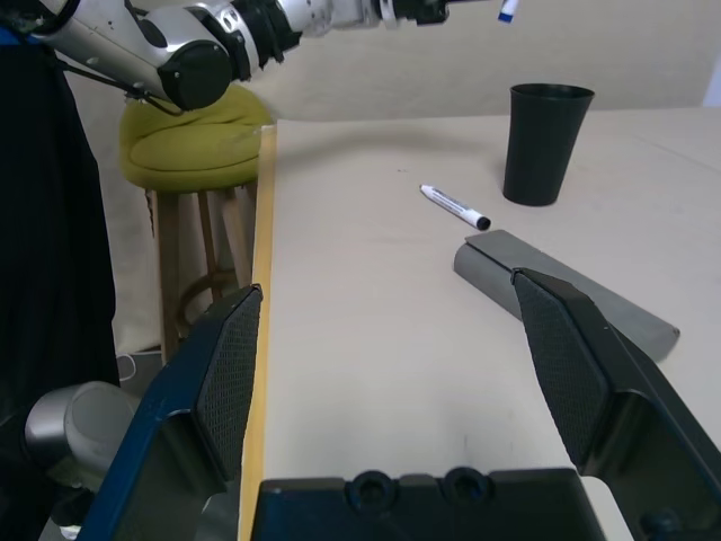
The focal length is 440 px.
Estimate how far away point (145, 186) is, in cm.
87.3
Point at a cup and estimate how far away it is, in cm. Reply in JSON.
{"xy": [546, 112], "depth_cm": 43.2}
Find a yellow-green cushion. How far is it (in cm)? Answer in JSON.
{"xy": [204, 149], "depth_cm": 85.7}
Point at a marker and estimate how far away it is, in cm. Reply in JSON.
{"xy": [471, 216], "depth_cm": 45.2}
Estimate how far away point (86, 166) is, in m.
0.582
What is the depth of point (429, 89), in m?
1.058
